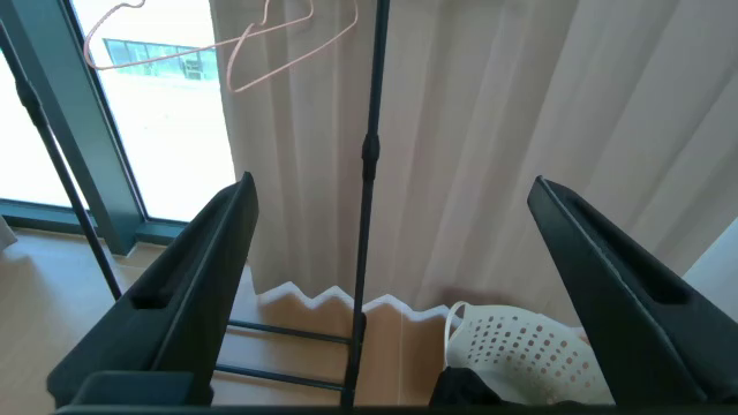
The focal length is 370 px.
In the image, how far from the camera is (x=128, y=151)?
1400mm

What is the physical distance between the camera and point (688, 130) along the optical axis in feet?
2.868

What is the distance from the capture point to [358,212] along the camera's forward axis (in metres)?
1.145

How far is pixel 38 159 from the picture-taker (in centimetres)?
143.9

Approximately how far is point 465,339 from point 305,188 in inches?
24.77

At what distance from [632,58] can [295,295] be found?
1.240m

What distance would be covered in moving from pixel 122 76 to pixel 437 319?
137.7cm

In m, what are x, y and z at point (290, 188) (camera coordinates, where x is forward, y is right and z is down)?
(1.104, -0.233, -0.052)

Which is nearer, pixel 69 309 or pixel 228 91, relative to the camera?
pixel 228 91

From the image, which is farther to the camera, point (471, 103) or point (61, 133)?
point (61, 133)

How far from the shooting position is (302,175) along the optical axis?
1045mm

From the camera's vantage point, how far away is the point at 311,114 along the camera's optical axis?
37.65 inches

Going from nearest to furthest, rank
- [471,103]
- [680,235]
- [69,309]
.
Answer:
[471,103]
[680,235]
[69,309]

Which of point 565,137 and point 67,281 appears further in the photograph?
point 67,281

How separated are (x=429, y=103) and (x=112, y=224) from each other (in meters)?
1.271

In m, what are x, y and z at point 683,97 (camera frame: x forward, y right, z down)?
(0.829, 0.700, -0.242)

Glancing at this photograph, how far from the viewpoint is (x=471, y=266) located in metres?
1.233

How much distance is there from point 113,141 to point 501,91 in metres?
1.334

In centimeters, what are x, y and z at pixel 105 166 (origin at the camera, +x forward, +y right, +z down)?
(133.6, -95.3, -14.2)

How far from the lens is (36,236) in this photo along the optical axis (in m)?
1.552

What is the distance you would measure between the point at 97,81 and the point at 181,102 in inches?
11.34

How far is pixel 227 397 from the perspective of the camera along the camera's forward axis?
1.122m

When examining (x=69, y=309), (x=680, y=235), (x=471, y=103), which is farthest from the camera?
(x=69, y=309)
